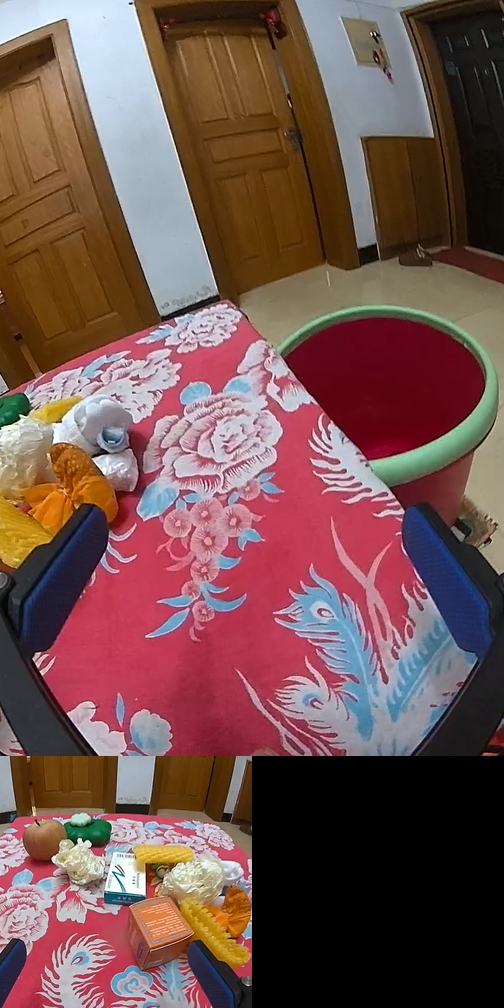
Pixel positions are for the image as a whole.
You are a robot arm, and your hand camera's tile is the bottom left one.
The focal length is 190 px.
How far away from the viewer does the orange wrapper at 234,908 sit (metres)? 0.176
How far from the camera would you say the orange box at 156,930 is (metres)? 0.153
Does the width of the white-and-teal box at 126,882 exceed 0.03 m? Yep.
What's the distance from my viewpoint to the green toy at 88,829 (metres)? 0.332
